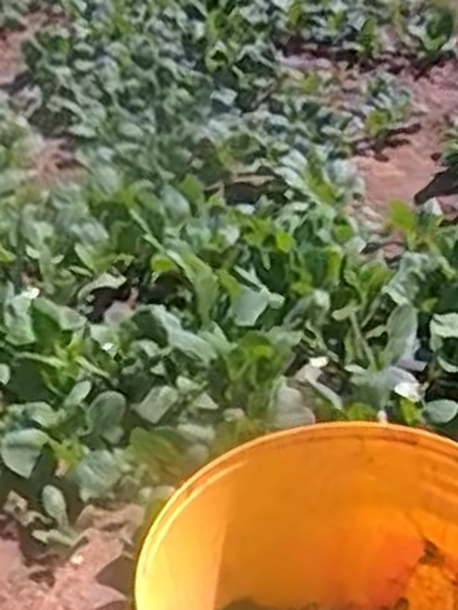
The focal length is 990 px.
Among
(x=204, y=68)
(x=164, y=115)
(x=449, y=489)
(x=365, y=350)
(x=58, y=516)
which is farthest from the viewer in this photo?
(x=204, y=68)

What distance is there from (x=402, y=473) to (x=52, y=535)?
599mm

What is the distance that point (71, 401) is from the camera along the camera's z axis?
1371mm

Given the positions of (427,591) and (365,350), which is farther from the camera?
(365,350)

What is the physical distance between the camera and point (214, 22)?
2585mm

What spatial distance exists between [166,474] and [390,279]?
1.701 feet

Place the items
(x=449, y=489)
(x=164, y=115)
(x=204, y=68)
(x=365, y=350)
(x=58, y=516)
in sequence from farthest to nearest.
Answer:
(x=204, y=68) > (x=164, y=115) > (x=365, y=350) > (x=58, y=516) > (x=449, y=489)

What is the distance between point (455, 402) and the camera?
1.27 meters

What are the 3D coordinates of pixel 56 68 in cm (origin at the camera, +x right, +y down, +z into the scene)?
(-40.5, -56.0, 252.2)

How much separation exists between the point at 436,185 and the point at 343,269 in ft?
2.05

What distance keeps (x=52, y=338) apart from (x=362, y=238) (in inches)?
22.62

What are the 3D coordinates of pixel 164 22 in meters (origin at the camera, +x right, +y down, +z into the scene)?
(-0.156, -0.711, 2.656)

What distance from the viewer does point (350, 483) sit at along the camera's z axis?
0.84 meters

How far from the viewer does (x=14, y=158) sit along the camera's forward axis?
2204mm

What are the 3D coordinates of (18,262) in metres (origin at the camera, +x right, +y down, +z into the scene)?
(-0.348, -0.068, 1.730)

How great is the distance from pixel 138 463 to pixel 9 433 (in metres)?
0.18

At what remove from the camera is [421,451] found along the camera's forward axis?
31.16 inches

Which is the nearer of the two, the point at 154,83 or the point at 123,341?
the point at 123,341

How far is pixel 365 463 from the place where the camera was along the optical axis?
2.704ft

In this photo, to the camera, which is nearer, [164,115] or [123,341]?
[123,341]

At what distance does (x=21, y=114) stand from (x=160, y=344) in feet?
3.88

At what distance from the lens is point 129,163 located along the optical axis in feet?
6.78

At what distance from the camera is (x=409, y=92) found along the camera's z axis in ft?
7.52
